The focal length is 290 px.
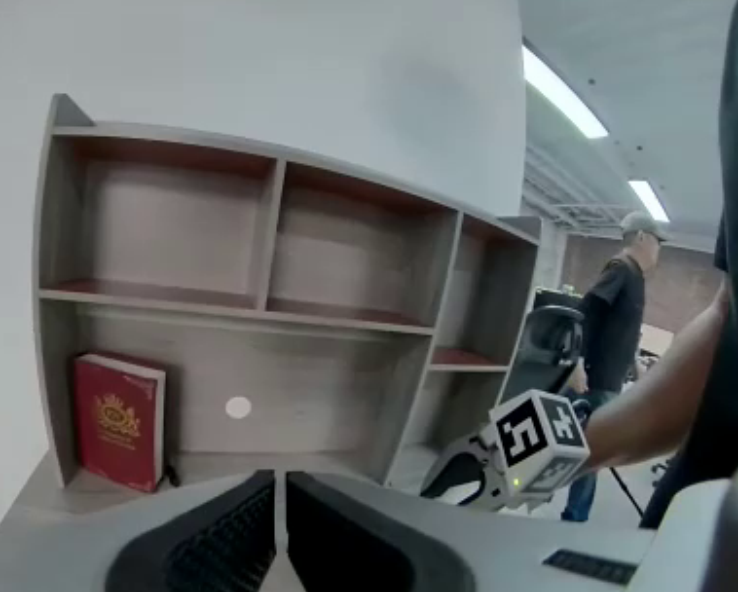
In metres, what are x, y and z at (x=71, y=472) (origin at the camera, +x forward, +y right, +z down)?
(0.269, -0.474, 0.296)

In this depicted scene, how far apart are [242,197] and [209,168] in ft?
0.24

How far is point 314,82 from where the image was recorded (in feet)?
1.58

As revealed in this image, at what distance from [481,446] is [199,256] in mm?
496

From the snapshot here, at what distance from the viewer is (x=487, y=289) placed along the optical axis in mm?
757

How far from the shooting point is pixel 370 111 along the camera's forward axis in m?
0.55

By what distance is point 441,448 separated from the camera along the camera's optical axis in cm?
77.7

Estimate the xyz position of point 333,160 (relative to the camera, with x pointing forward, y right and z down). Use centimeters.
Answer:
(52.3, -5.4, -24.8)

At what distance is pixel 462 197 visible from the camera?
0.69m

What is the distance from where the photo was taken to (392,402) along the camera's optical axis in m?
0.60

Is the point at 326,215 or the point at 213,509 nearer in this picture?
the point at 213,509

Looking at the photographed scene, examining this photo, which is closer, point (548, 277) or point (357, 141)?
point (357, 141)

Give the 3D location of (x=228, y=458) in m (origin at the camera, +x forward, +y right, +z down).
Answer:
(0.497, -0.270, 0.336)

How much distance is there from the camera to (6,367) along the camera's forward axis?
25.9cm

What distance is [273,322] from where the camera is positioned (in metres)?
0.52

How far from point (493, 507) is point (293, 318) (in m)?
0.34

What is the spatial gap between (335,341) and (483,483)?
14.62 inches

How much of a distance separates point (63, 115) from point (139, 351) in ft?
1.31

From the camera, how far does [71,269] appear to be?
300 millimetres

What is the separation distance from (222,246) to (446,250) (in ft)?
1.27

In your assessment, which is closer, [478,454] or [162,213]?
[478,454]

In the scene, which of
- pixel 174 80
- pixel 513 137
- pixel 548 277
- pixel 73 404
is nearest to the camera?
pixel 73 404

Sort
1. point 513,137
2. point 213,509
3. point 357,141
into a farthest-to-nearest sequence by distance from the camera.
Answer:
point 513,137
point 357,141
point 213,509
